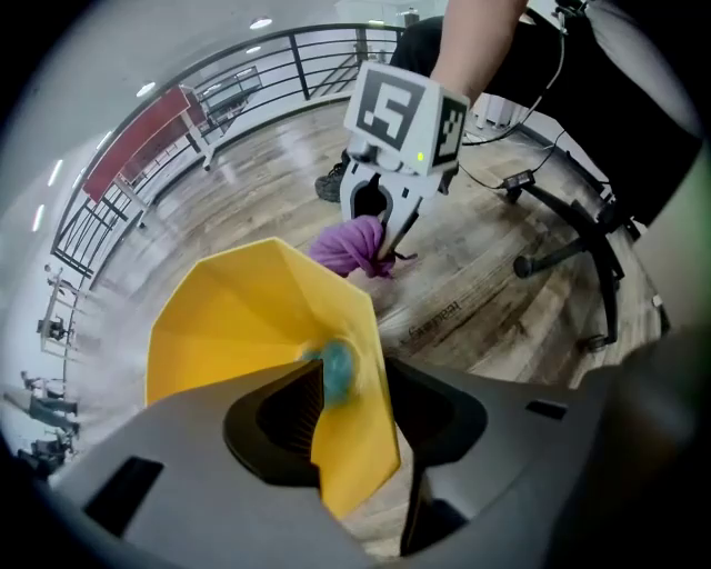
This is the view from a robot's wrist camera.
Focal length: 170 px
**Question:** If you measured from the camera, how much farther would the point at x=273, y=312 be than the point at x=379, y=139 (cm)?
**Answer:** Approx. 5.6 centimetres.

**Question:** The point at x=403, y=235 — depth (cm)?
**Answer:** Approx. 18.7 centimetres.

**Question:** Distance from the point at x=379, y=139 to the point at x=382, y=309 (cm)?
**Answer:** Approx. 32.9 centimetres.

